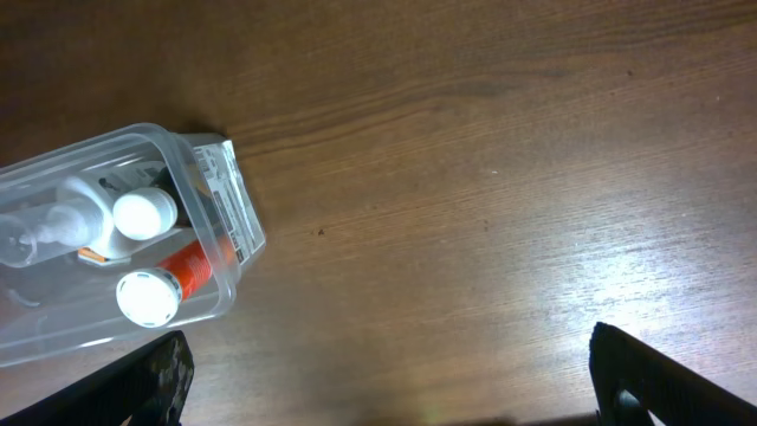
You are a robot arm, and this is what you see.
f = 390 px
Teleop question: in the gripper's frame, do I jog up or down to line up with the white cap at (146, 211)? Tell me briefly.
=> You'd move down.
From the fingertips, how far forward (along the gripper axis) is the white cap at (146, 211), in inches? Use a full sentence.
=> Only counting the approach direction, the white cap at (146, 211) is forward of the fingertip plane by 5.1 in.
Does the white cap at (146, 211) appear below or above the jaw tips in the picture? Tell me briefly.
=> The white cap at (146, 211) appears above the jaw tips in the picture.
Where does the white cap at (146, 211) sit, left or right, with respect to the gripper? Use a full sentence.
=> To line up with the white cap at (146, 211), the gripper must shift left.
